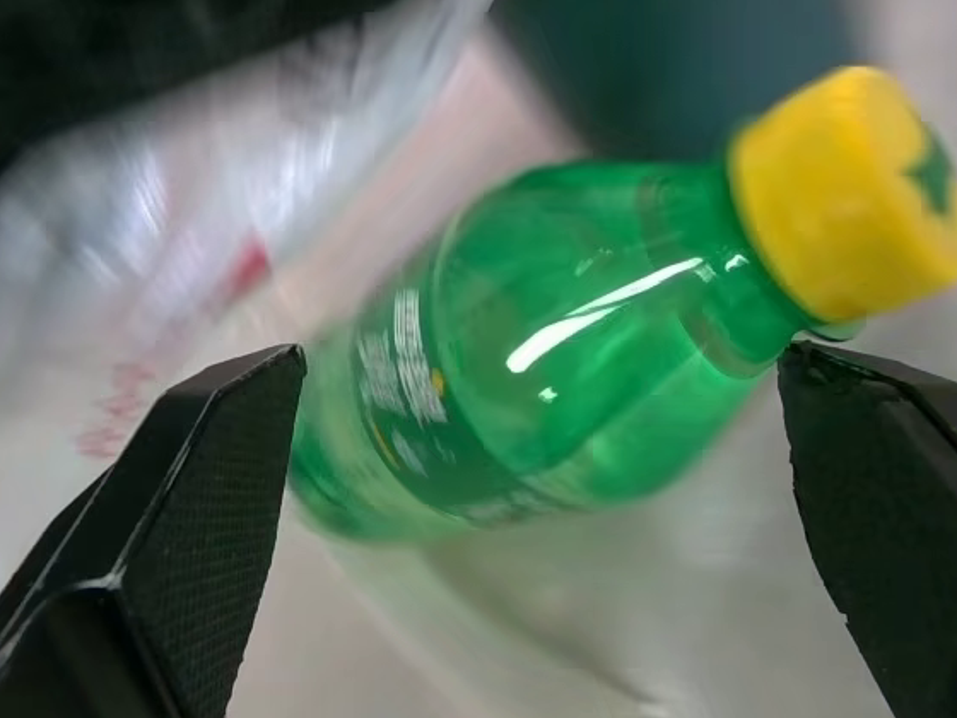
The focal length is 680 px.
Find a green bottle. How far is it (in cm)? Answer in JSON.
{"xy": [557, 356], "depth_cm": 9.3}
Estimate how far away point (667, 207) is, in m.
0.088
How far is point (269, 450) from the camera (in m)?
0.088
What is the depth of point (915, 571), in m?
0.069
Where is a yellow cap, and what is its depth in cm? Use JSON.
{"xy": [850, 194], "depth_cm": 7.4}
